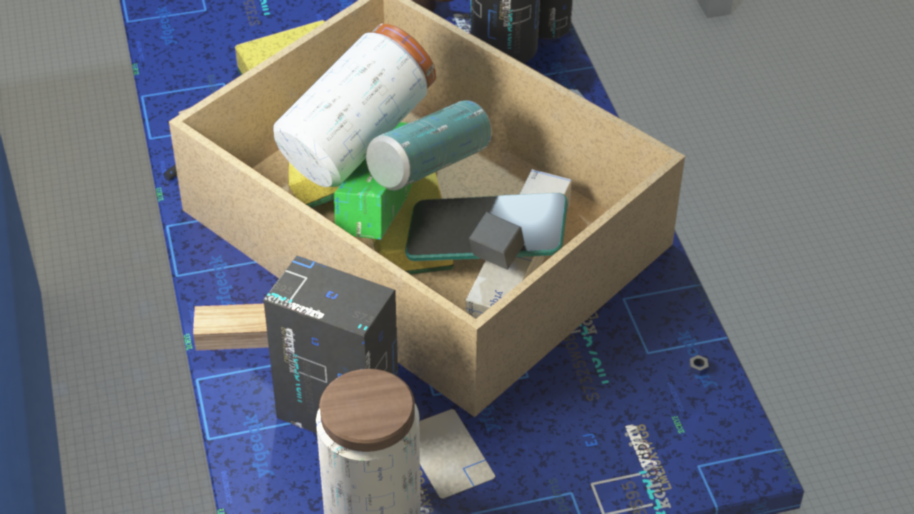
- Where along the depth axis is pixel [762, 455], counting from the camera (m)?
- 1.47 m
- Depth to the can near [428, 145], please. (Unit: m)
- 1.54 m
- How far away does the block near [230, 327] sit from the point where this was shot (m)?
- 1.54 m
